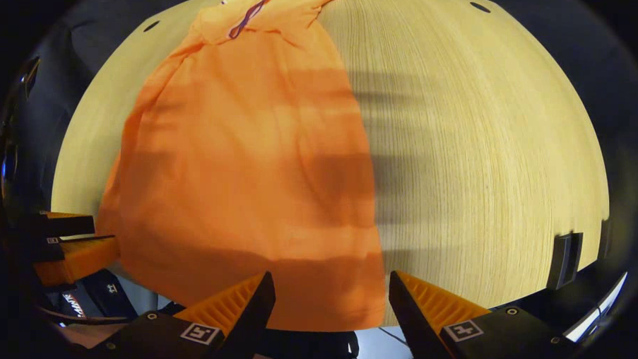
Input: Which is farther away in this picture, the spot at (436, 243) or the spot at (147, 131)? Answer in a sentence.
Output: The spot at (147, 131) is the farther one.
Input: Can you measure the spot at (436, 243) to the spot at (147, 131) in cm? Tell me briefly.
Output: Estimated: 30.4cm.
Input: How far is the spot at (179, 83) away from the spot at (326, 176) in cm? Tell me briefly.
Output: Just about 20.8cm.
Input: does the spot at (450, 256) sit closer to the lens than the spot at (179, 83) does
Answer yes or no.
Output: Yes.
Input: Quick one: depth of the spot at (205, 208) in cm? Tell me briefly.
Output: Estimated at 17.0cm.
